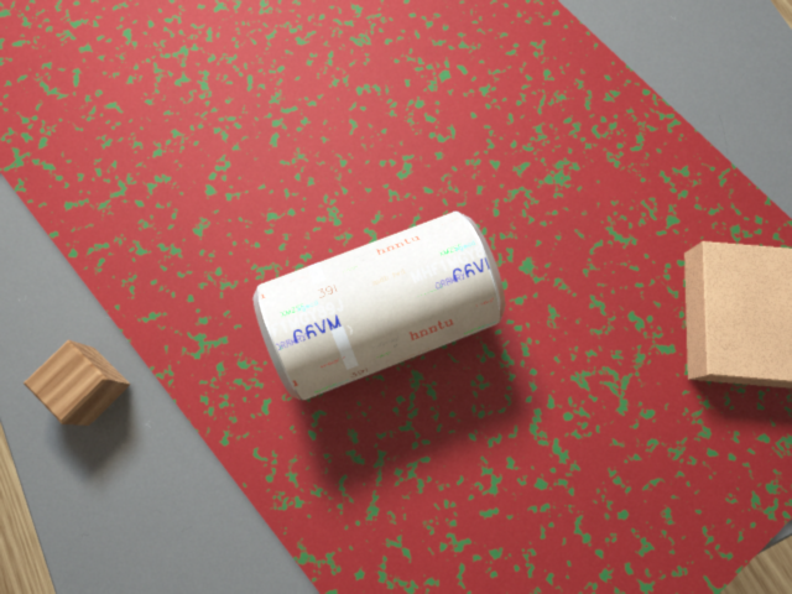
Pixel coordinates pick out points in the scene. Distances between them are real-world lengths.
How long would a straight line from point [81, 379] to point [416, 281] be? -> Around 19 centimetres.
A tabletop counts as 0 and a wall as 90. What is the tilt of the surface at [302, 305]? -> Around 12°.
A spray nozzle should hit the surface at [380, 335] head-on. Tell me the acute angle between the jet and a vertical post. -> Around 39°.
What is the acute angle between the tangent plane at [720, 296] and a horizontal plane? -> Around 0°.
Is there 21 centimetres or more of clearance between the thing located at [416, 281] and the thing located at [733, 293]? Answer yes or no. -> No.
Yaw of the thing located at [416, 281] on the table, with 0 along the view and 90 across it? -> Around 69°.
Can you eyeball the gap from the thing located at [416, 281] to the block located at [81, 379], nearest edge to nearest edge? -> Around 9 centimetres.
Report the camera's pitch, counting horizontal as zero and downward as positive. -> Around 76°.
